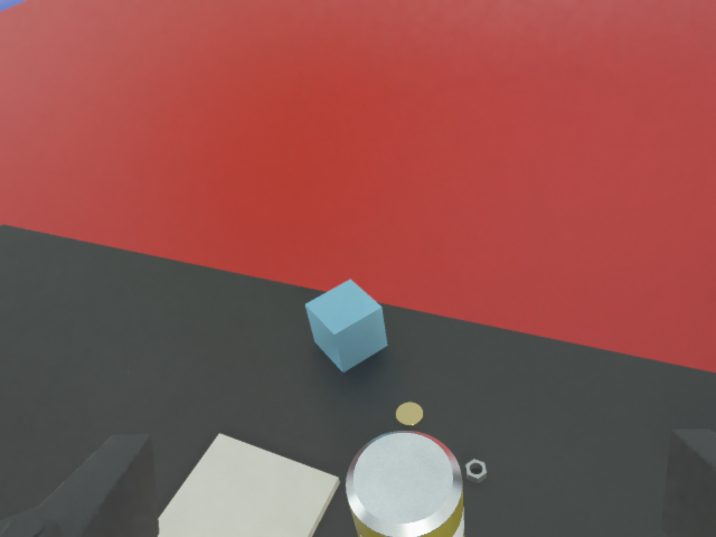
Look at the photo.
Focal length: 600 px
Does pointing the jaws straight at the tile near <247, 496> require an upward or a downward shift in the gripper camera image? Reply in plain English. It's down.
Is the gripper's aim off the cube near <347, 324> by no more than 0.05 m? no
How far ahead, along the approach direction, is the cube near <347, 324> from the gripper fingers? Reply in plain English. Something like 0.353 m.
